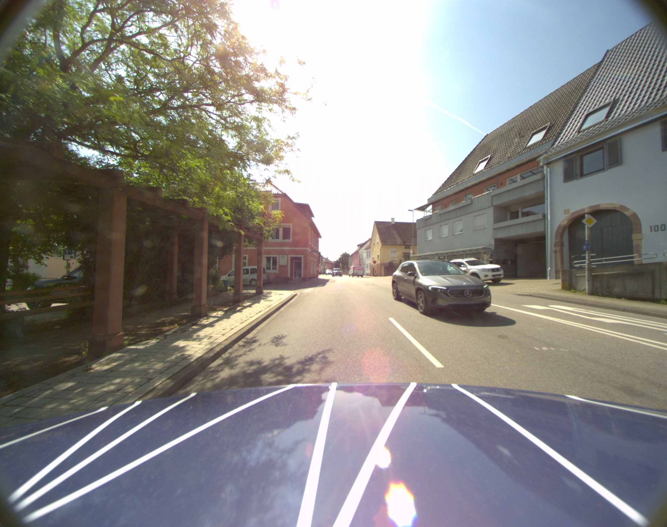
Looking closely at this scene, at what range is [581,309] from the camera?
8.27 m

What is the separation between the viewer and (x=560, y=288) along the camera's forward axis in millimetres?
11977

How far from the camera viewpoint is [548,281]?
14539mm

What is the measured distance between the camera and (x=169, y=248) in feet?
25.7

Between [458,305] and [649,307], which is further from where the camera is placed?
[649,307]

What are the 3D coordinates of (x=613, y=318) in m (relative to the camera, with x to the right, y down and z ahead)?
(8.22, 1.55, 6.91)

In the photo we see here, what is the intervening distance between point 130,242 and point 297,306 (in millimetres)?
5754

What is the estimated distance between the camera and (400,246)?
3995cm

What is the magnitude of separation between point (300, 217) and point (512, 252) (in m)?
18.3

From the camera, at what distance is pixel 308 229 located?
2260cm

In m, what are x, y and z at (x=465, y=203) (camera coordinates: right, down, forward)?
(11.81, -5.61, 21.09)

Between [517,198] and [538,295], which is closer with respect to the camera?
[538,295]

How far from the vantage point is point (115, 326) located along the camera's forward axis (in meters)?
5.85

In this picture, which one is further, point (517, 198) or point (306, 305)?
point (517, 198)

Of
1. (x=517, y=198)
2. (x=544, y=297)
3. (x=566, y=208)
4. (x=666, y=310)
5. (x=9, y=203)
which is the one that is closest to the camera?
(x=9, y=203)

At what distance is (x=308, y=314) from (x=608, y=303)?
1119 centimetres

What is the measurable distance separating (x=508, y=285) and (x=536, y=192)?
6544 mm

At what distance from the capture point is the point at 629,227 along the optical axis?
11.8m

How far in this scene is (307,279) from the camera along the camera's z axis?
22.4 meters

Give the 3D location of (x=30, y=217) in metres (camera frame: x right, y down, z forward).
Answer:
(-6.91, -1.10, 5.32)

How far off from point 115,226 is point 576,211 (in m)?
20.6

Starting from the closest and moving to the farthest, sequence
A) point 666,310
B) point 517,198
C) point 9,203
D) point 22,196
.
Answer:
point 9,203 → point 22,196 → point 666,310 → point 517,198

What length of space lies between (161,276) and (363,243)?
56.1 meters
